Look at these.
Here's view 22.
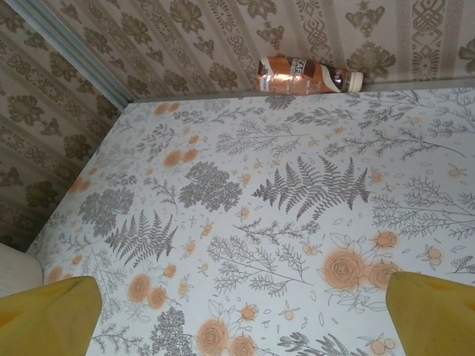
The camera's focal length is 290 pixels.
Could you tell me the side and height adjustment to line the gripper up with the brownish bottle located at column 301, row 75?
The offset is 97 millimeters right and 25 millimeters up.
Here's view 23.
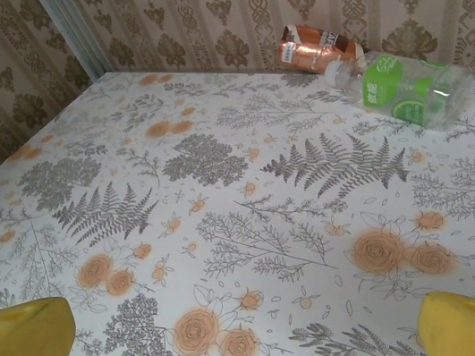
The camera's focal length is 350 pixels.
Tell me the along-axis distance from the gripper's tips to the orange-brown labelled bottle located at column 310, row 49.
433 millimeters.
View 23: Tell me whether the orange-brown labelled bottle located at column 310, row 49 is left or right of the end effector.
Right, I think.
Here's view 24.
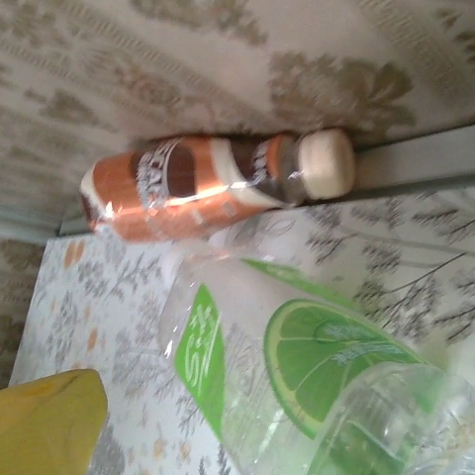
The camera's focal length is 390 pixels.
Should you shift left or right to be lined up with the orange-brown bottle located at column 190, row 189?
Left, as far as I can tell.
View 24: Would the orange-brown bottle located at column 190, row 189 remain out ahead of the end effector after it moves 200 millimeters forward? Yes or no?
no
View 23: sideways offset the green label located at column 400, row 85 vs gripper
Roughly 169 millimeters right for the green label located at column 400, row 85.
